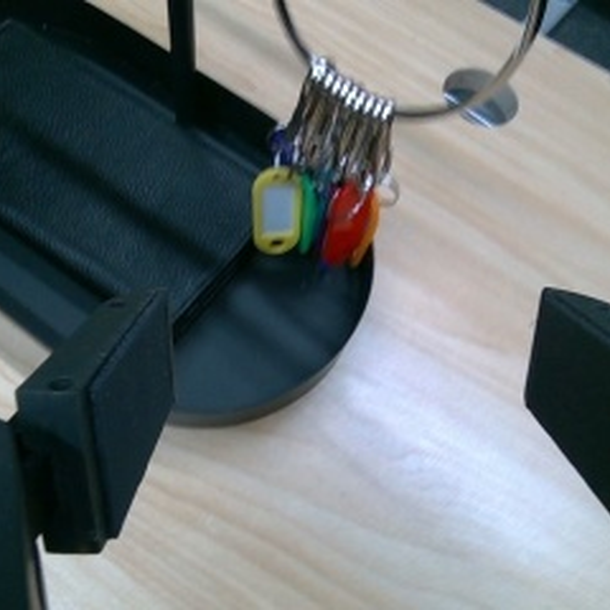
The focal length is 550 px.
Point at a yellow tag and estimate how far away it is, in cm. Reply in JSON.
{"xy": [275, 189], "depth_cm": 24.0}
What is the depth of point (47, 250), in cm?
24.6
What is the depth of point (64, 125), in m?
0.271
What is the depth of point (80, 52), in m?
0.317
